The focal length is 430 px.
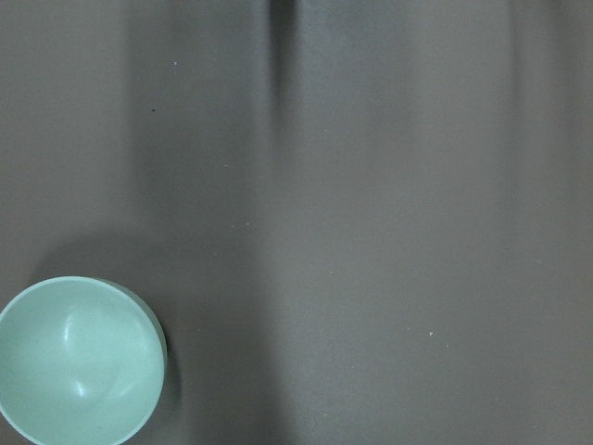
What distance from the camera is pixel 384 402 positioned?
0.366m

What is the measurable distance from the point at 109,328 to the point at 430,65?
34.7 cm

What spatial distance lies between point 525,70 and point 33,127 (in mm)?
416

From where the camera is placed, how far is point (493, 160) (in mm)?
357

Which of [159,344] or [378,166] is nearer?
[159,344]

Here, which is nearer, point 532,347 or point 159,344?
point 159,344

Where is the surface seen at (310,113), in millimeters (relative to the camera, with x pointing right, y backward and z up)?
(11, -359, 90)

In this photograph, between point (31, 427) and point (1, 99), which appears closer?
point (31, 427)

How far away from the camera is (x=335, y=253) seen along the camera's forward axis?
0.363 metres

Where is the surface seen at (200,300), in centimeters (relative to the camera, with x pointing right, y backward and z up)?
(-8.3, -36.6, -6.8)

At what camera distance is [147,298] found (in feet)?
1.206

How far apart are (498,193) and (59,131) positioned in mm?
374

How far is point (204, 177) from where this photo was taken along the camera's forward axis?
0.363 metres

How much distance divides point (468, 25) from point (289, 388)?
0.340 m

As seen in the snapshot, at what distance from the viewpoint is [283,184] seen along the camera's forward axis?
14.23 inches

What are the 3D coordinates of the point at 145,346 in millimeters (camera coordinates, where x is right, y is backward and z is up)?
(-128, -360, -105)

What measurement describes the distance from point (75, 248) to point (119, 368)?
109 mm

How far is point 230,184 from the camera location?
1.189 feet

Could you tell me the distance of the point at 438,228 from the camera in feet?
1.181

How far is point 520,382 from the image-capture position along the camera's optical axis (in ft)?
1.191

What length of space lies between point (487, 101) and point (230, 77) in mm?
215
